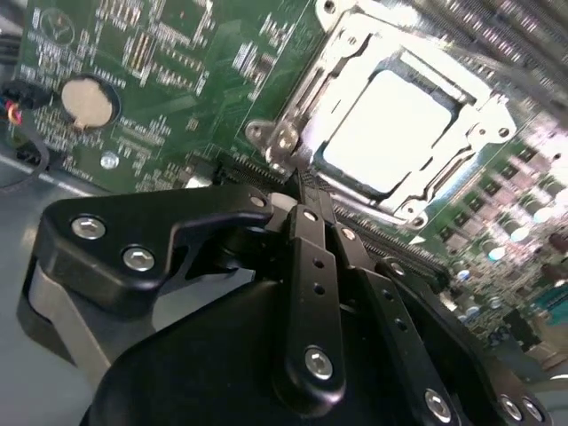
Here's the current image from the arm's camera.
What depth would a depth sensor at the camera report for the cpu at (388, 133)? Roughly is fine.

Somewhere near 0.15 meters.

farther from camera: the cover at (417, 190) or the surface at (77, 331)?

The cover at (417, 190) is the farther one.

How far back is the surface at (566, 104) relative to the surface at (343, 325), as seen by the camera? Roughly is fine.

About 0.06 meters further away.

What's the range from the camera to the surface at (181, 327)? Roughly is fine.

0.07 meters or so.

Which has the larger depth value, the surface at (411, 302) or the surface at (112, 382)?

The surface at (411, 302), by depth.

